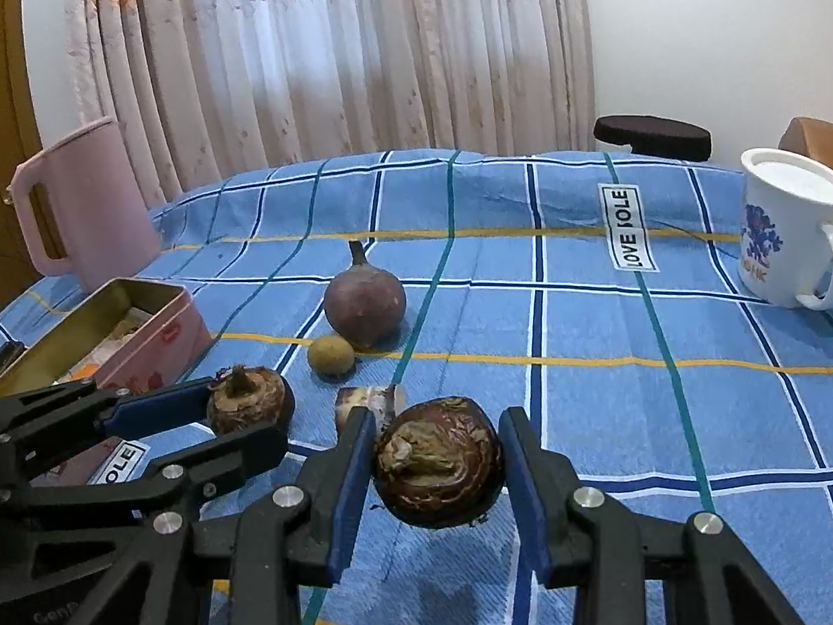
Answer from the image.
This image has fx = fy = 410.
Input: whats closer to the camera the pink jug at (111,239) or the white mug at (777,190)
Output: The white mug.
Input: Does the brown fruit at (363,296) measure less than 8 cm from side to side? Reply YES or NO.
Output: YES.
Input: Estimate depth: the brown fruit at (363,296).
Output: 23.5 cm.
